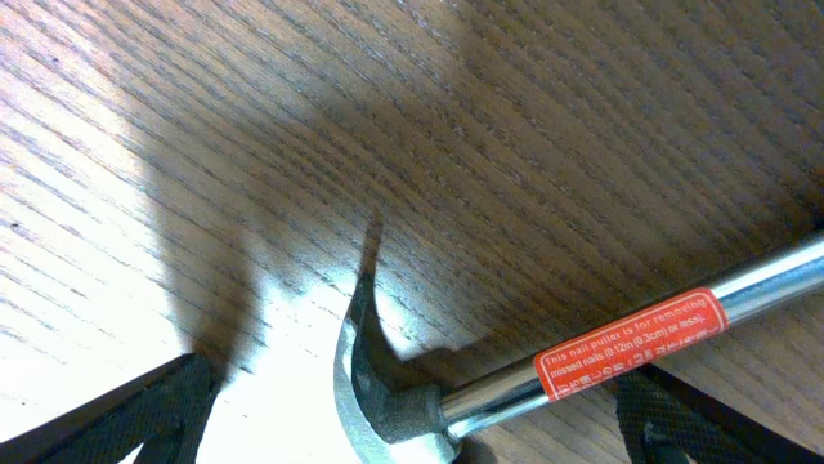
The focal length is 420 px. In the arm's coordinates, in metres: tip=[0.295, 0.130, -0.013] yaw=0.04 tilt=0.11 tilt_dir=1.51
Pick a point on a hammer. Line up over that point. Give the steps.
Hammer: pixel (407, 425)
Spot straight below the gripper: (410, 381)
Error right in the picture ~ -0.001 m
Error up in the picture ~ -0.002 m
Picture right, in the arm's axes = (cos(yaw), sin(yaw)) = (cos(0.04), sin(0.04)) = (0.999, 0.040)
Picture up, in the arm's axes = (-sin(yaw), cos(yaw)) = (-0.040, 0.999)
Move = error right * picture right + error up * picture up = -0.001 * (0.999, 0.040) + (-0.002) * (-0.040, 0.999) = (-0.001, -0.002) m
New position = tip + move = (0.295, 0.130) + (-0.001, -0.002) = (0.294, 0.128) m
Distance to move = sqrt((-0.001)**2 + (-0.002)**2) = 0.002 m
Already lined up (within 0.02 m)? 0.002 < 0.02, so yes
